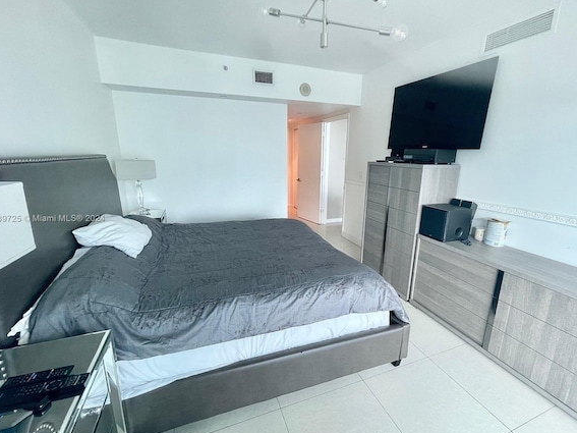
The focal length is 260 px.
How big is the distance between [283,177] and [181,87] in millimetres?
1738

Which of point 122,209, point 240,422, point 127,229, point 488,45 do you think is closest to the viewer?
point 240,422

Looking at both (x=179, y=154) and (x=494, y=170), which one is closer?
(x=494, y=170)

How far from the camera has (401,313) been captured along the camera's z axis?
1694 mm

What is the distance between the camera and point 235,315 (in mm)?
1381

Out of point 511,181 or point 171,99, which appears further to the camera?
point 171,99

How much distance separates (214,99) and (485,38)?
9.81 ft

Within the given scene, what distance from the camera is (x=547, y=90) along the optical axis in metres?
1.81

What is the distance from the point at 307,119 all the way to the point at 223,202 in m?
2.87

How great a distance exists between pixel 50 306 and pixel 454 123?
10.1 ft

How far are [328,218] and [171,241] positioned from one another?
3688 mm

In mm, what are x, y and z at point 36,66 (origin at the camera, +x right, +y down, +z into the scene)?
(-1574, -936, 1721)

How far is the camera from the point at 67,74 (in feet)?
7.00

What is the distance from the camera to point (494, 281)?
181cm

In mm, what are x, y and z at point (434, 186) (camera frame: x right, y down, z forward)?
(1392, -280, 2419)

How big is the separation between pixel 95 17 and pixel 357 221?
12.7 feet

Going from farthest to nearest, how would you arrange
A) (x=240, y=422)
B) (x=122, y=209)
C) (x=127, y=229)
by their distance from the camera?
(x=122, y=209)
(x=127, y=229)
(x=240, y=422)

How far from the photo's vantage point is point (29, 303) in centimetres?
124

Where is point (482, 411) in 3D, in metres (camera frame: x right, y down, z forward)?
(1.17, 1.16, 1.49)

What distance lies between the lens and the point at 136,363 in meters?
1.28

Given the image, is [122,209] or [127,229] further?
[122,209]

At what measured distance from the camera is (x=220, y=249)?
219 centimetres

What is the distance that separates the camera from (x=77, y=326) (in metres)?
1.19
